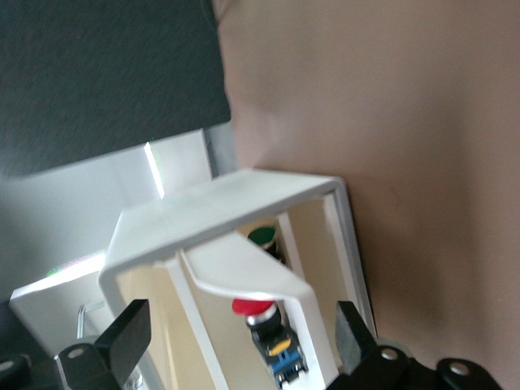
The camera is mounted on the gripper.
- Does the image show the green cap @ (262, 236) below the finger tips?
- no
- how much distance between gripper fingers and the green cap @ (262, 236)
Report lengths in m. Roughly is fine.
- 0.25m
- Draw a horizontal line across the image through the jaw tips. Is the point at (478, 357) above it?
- no
